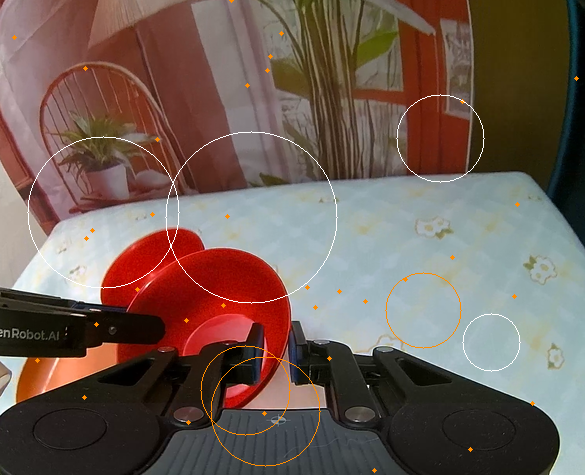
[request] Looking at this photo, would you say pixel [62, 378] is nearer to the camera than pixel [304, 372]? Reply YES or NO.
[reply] NO
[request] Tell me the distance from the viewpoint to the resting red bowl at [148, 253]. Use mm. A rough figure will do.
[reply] Depth: 301 mm.
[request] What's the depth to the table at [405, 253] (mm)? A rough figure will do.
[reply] Maybe 286 mm.
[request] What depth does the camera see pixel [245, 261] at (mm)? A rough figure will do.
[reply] It's roughly 175 mm from the lens.
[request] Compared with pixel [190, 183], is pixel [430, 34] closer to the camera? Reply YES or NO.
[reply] YES
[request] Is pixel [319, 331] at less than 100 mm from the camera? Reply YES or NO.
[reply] NO
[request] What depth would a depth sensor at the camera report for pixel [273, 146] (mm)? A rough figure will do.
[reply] Around 475 mm.
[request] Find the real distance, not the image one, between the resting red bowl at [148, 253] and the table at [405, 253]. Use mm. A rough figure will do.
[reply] Roughly 279 mm.
